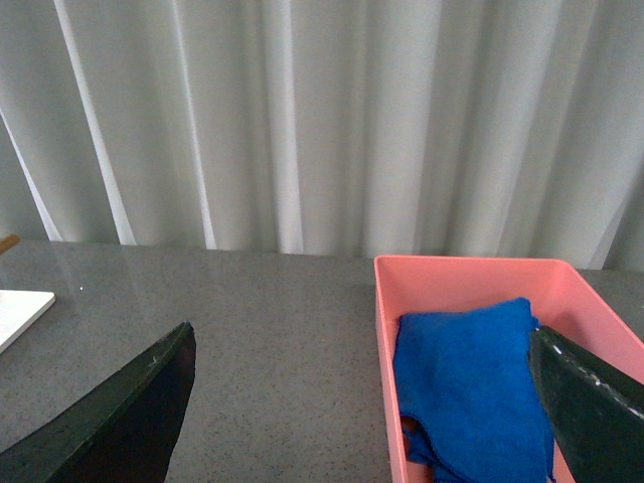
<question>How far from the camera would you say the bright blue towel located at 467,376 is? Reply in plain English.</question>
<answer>16.3 inches from the camera.</answer>
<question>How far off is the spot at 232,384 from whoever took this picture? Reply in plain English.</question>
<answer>That's 18.2 inches.</answer>
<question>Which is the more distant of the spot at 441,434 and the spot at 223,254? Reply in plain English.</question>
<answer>I'd go with the spot at 223,254.</answer>
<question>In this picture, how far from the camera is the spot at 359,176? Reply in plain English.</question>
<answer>The depth is 26.5 inches.</answer>
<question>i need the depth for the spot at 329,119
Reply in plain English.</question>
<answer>About 24.0 inches.</answer>
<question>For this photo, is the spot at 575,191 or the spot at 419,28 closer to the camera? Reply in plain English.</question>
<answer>The closer one is the spot at 419,28.</answer>
